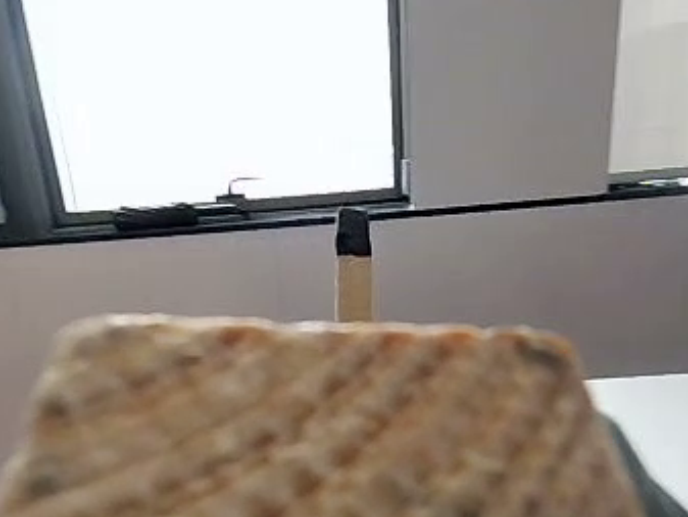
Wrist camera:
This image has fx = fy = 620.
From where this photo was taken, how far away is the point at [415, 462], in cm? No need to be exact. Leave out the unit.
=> 6
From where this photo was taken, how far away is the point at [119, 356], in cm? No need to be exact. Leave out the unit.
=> 7
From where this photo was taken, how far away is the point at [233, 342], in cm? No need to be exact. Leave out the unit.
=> 7
